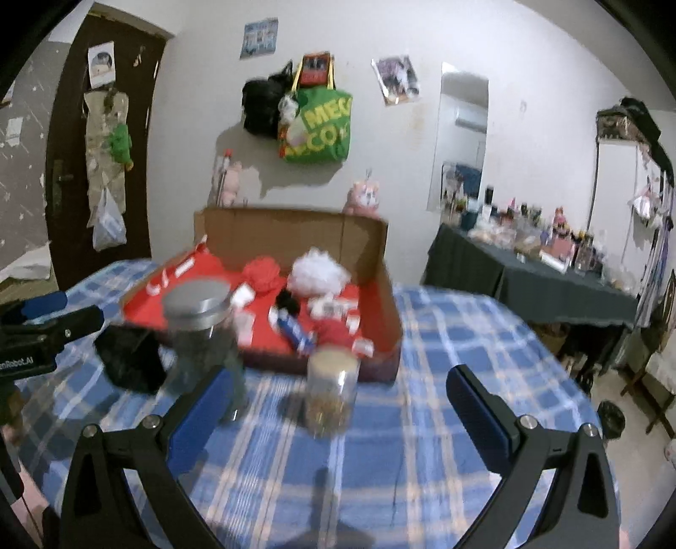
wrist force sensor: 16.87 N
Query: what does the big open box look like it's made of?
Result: Cardboard
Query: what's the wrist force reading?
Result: The wrist force sensor reads 16.87 N.
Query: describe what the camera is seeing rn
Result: A room with an open red-lined box of small items and two jars on a blue plaid cloth, gripper fingers in front, and bags, pictures and a mirror on the wall behind.
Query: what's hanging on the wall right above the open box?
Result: It's a green shopping bag with yellow lettering, hanging next to a black bag.
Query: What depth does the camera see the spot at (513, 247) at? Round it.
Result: Roughly 0.93 m.
